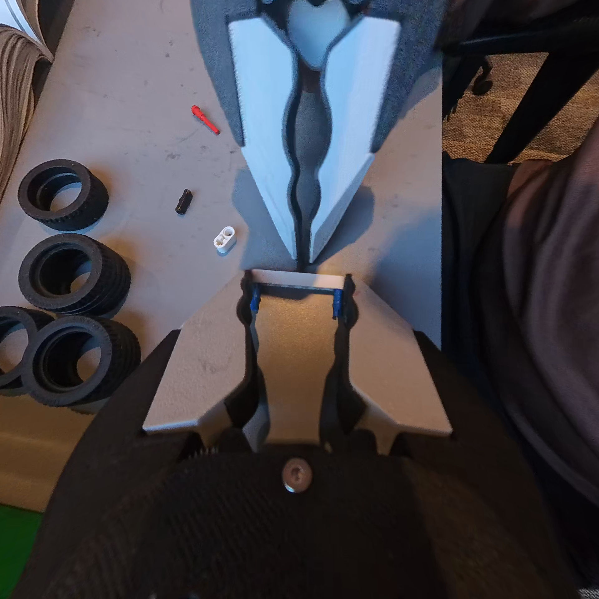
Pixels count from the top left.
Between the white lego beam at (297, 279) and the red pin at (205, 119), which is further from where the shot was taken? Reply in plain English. I'd go with the red pin.
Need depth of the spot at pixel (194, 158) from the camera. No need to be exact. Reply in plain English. It's about 7 inches away.
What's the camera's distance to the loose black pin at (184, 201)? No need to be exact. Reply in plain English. Roughly 6 inches.
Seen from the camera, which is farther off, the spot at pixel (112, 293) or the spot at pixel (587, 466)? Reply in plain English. That would be the spot at pixel (587, 466).
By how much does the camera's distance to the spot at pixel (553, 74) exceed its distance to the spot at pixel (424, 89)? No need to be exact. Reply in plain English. About 3 inches further away.
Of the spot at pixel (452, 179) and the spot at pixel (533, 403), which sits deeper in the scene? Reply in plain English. The spot at pixel (452, 179) is further away.
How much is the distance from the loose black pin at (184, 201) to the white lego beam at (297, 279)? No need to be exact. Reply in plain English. I'd say 4 inches.
